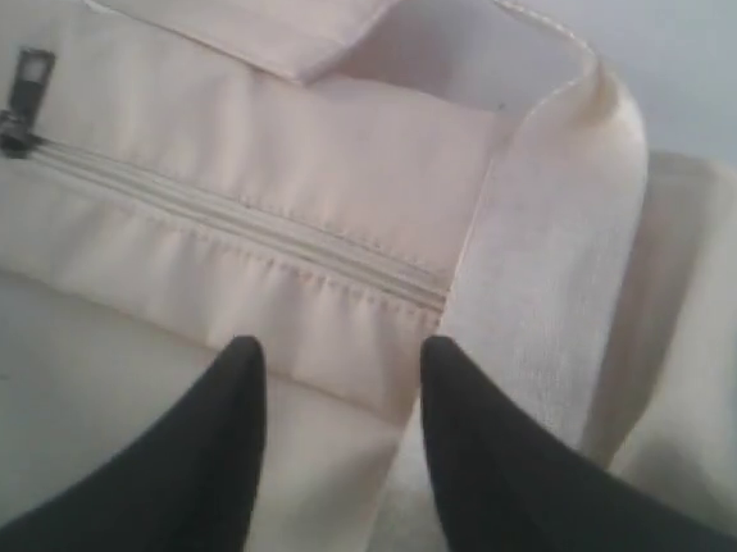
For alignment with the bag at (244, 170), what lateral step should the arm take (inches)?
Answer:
Left 1.1in
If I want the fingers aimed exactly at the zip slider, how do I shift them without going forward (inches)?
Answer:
Left 4.0in / up 1.2in
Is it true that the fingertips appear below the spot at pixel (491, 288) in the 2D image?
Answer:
Yes
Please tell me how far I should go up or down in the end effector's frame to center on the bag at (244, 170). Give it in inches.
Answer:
Up 0.9in
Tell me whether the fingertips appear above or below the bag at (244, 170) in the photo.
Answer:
Below
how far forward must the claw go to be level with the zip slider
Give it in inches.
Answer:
3.8in
